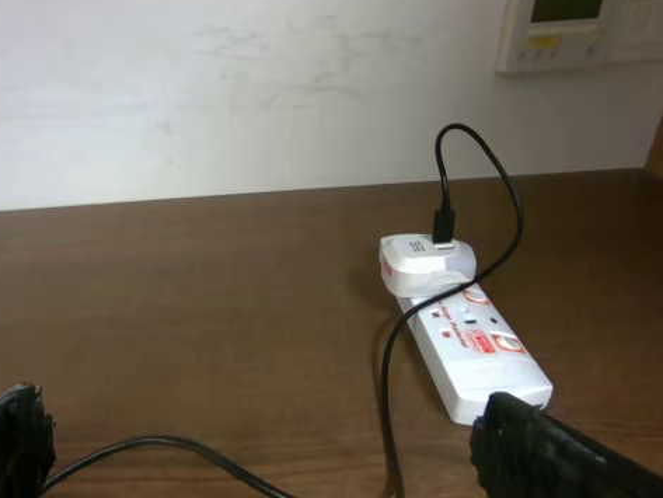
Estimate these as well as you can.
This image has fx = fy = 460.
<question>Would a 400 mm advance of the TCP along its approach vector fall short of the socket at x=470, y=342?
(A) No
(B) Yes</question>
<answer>A</answer>
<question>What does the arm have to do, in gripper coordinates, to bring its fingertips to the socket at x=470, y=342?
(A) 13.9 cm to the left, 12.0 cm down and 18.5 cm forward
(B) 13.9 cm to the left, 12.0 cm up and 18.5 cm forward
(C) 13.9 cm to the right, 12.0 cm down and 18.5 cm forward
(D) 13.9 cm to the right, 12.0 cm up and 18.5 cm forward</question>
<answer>C</answer>
